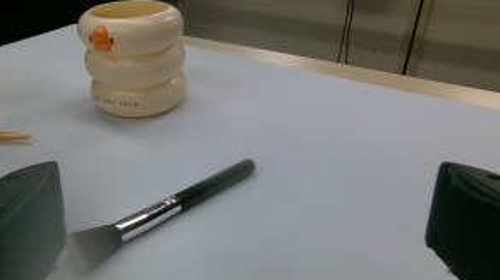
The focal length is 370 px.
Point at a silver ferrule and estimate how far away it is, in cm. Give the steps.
Location: (157, 213)
Edges: (120, 231), (179, 202)
Size in the image = sqrt((179 - 120)**2 + (231 - 202)**2) = 66 px
Actual size ~ 4.3 cm
Depth = focal length * actual size / size in the image = 370 * 4.3 / 66 = 24.1 cm
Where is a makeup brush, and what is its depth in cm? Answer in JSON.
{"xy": [93, 243], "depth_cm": 22.7}
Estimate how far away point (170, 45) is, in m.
0.358
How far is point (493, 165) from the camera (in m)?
0.294
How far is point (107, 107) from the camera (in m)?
0.376
